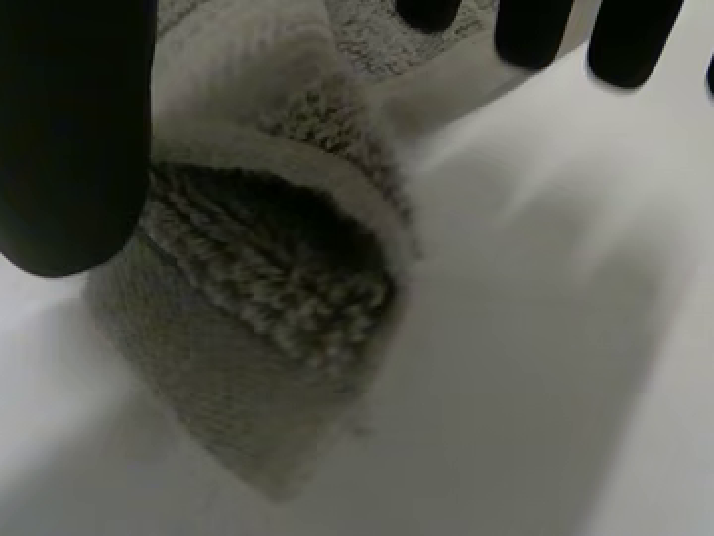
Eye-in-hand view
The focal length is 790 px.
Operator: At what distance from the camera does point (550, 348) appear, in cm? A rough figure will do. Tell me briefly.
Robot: From the lens, point (550, 348) is about 16 centimeters away.
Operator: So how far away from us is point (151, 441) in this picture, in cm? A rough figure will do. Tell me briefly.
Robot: Point (151, 441) has a depth from the camera of 12 centimeters.
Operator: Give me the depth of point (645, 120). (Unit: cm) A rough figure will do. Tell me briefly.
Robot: Point (645, 120) lies at roughly 25 centimeters from the camera.
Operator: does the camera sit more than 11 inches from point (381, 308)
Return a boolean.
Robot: false
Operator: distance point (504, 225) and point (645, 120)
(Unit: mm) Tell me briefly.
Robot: The straight-line distance between point (504, 225) and point (645, 120) is 100 millimeters.
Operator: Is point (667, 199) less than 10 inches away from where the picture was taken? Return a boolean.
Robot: true
